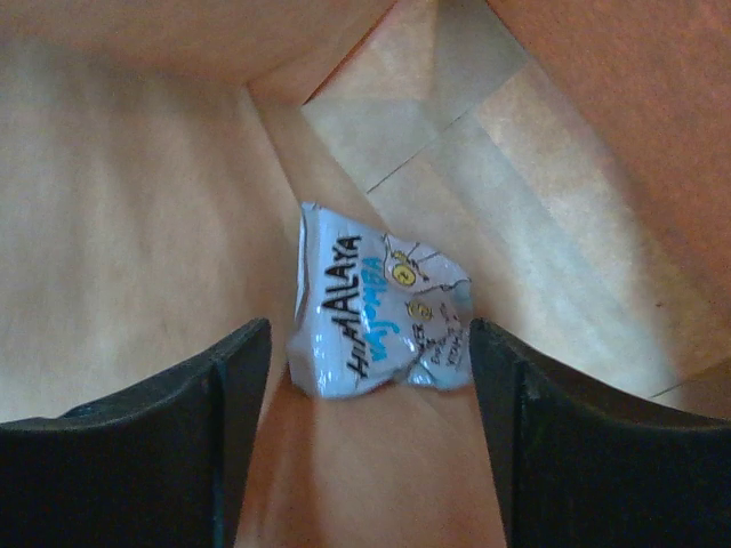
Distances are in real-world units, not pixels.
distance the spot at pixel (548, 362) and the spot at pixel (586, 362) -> roughly 5.9 inches
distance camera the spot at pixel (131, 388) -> roughly 3.5 inches
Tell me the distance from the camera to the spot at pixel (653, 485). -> roughly 2.2 inches
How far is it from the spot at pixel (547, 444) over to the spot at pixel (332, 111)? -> roughly 9.4 inches
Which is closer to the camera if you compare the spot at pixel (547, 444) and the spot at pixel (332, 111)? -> the spot at pixel (547, 444)
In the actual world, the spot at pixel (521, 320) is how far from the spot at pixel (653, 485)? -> roughly 7.7 inches
